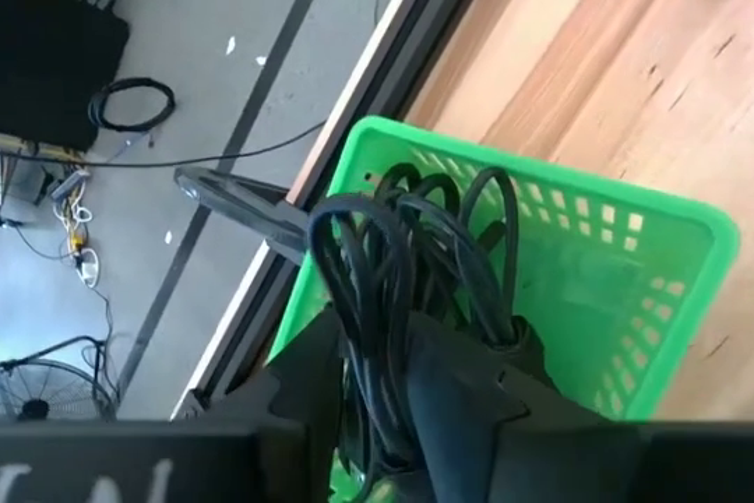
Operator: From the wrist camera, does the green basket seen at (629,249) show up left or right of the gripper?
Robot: Confirmed: right.
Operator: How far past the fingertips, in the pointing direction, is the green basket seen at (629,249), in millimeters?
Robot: Roughly 48 millimeters.
